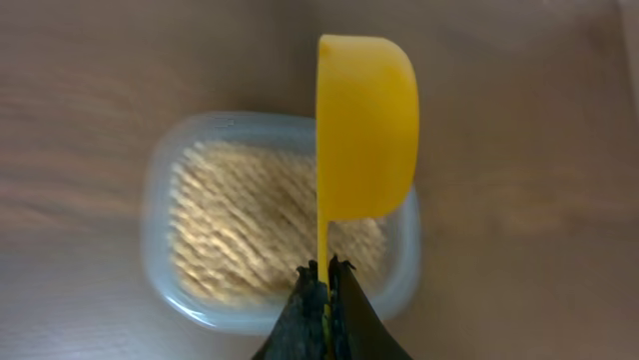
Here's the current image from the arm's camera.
What is the depth value of the spot at 427,197?
(1) 31 centimeters
(2) 67 centimeters
(3) 15 centimeters
(4) 142 centimeters
1
The spot at 135,92 vs the spot at 211,301: is the first one nearer the camera?
(1) Yes
(2) No
2
Tell me if the spot at 617,53 is farther away than the spot at 589,292.
(1) No
(2) Yes
2
Can you estimate how far the spot at 589,292 is from the spot at 135,92?
(1) 32 centimeters
(2) 50 centimeters
2
Estimate how far from the lens the spot at 478,268 is.
(1) 32 centimeters
(2) 68 centimeters
1
How far is the spot at 484,299 from me, looking through this camera?
(1) 32 centimeters
(2) 15 centimeters
1
